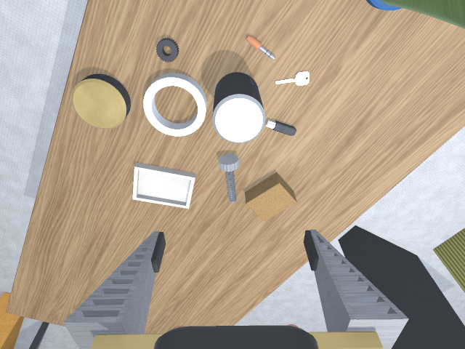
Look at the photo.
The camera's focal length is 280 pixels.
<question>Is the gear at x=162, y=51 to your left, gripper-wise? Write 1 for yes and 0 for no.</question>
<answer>1</answer>
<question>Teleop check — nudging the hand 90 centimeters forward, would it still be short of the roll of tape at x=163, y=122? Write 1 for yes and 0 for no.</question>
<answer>0</answer>
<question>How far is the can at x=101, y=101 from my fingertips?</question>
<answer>39.8 centimeters</answer>
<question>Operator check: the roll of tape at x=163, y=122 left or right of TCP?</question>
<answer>Left</answer>
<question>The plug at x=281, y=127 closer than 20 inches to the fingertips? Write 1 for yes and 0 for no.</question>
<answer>1</answer>
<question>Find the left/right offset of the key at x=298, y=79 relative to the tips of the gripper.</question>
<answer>10.8 centimeters to the right</answer>
